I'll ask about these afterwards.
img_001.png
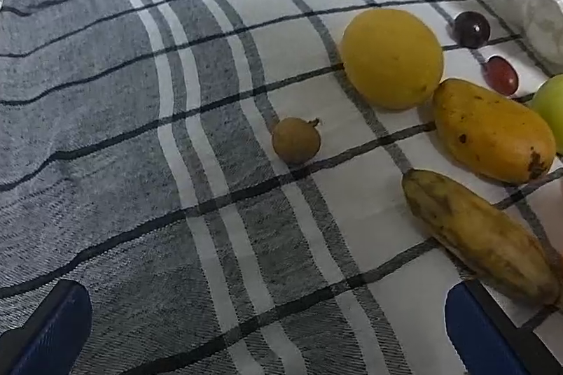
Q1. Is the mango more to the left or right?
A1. Right.

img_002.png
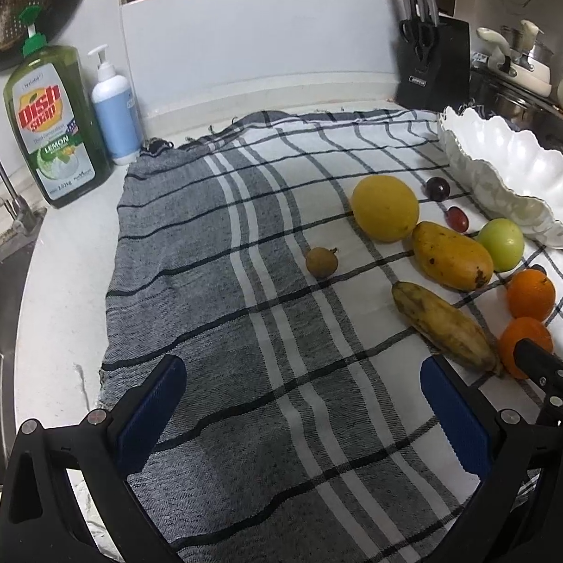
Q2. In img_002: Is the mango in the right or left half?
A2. Right.

